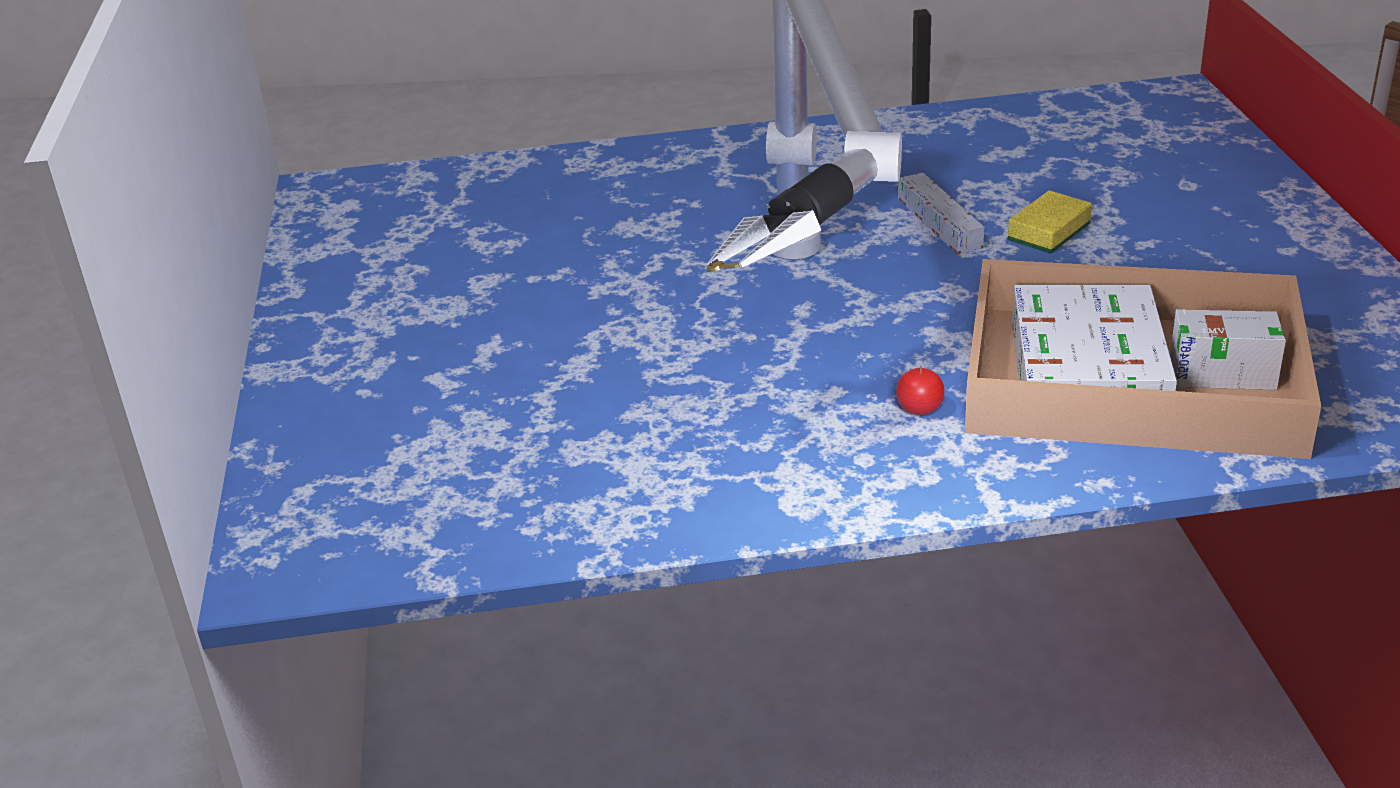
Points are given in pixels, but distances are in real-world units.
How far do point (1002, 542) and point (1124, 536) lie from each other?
240 mm

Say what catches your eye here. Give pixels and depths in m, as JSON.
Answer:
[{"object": "box", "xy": [1091, 336], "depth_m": 1.986}]

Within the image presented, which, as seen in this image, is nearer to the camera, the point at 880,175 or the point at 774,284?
the point at 880,175

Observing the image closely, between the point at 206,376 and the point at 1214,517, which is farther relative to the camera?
the point at 1214,517

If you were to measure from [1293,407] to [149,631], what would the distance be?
7.160 ft

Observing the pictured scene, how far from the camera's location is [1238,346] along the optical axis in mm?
1947

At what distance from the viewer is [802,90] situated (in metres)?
2.195

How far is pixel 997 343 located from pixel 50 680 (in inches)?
75.57

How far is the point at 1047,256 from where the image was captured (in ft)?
7.500

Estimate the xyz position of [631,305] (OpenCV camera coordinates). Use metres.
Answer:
(-0.096, -0.124, 2.236)

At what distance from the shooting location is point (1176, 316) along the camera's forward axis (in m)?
1.998

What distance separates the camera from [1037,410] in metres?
1.900

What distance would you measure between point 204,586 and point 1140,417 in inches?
43.02

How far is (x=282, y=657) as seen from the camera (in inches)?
85.47

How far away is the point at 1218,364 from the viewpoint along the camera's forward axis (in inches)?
77.34

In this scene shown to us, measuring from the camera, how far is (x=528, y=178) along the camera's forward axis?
2.590 metres

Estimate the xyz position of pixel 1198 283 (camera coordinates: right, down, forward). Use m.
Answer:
(0.652, -0.145, 2.083)

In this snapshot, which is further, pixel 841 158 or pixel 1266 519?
pixel 1266 519
